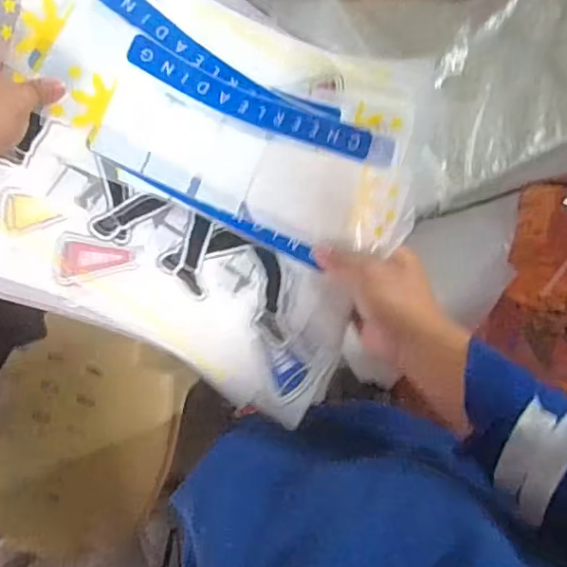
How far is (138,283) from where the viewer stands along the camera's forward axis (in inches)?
22.10

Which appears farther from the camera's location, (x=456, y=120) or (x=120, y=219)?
(x=456, y=120)

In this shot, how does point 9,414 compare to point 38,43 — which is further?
point 9,414

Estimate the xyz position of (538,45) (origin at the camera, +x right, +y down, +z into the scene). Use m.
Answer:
(0.275, -0.261, 0.631)

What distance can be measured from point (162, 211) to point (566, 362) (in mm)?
1146

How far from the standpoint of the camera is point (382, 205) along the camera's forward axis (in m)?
0.48

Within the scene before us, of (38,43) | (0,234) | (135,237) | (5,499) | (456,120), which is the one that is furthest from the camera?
(5,499)

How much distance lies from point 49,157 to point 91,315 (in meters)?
0.16

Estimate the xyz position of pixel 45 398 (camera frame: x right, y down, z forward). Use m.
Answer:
(-0.419, 0.199, 0.984)

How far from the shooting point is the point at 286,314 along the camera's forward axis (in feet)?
1.73

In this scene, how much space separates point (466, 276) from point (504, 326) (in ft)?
1.89

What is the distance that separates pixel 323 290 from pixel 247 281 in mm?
77

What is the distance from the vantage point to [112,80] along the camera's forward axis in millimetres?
494

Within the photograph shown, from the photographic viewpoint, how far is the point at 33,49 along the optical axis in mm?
446

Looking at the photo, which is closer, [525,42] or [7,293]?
[7,293]

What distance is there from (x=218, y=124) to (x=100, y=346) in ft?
1.88

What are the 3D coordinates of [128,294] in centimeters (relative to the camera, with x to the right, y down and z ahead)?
(-15.7, 0.9, 56.2)

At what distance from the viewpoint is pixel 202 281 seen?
0.56m

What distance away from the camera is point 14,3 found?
0.42 metres

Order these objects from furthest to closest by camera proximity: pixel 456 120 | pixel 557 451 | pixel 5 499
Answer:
pixel 5 499, pixel 456 120, pixel 557 451

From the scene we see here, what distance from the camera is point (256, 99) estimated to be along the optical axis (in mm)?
552

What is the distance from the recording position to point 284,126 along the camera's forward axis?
0.54m

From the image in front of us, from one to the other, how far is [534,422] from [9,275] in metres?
0.45
